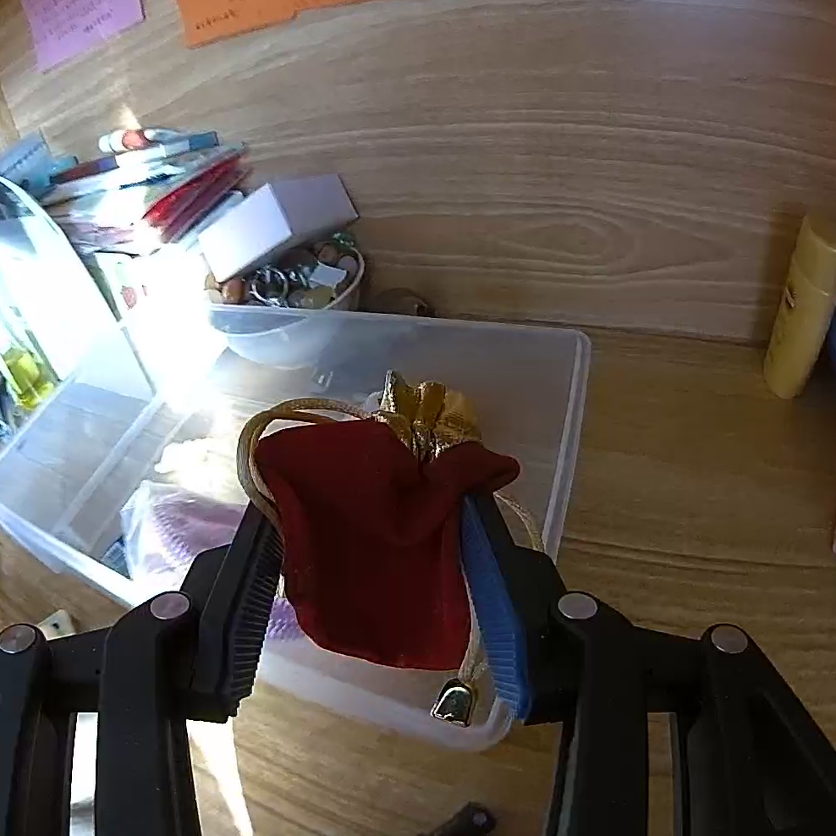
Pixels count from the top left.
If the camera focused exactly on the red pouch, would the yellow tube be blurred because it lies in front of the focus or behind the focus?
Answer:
behind the focus
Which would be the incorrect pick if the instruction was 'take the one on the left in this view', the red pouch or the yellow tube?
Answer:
the yellow tube
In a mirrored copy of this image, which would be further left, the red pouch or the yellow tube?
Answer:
the yellow tube
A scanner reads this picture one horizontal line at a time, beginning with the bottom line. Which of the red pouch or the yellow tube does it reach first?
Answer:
the red pouch
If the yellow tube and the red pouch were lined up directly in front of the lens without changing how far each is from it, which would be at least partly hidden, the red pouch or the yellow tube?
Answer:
the yellow tube
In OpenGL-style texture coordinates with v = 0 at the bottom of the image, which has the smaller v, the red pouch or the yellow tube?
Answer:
the red pouch
